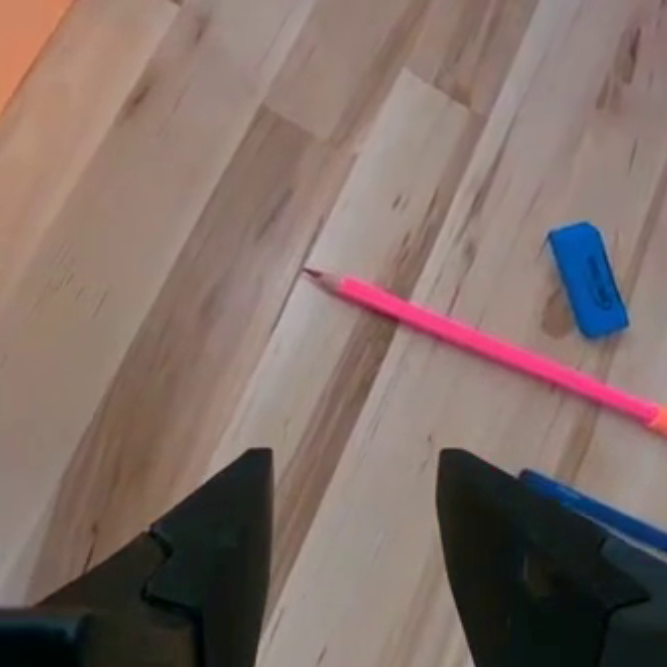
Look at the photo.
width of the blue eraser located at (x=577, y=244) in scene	2 cm
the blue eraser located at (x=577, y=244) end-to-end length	5 cm
